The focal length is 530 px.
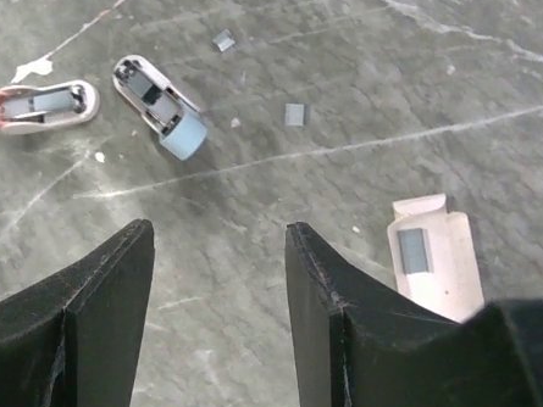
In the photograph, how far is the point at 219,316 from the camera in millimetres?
330

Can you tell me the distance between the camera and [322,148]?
1.055 feet

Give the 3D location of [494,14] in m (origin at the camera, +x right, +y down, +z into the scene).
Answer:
(0.129, -0.110, 0.307)

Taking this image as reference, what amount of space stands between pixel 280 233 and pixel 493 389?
0.29 m

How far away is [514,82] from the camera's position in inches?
11.99

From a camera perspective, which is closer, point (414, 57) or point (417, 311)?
point (417, 311)

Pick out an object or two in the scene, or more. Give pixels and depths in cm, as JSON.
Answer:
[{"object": "white carton", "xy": [436, 263], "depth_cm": 30.4}, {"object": "blue mini stapler", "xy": [159, 106], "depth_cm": 32.0}]

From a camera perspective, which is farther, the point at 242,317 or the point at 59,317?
the point at 242,317

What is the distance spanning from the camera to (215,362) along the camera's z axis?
330mm

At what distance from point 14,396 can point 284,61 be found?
0.959 feet

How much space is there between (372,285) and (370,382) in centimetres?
4.0

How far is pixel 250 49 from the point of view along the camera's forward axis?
0.33 meters

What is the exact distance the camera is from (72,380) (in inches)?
3.12

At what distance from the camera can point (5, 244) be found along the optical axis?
35.6 cm

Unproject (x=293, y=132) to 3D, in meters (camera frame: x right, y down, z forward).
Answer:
(0.013, -0.044, 0.325)

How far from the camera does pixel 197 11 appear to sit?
33.7 cm

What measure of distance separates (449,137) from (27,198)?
27.6 cm

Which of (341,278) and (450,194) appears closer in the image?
(341,278)
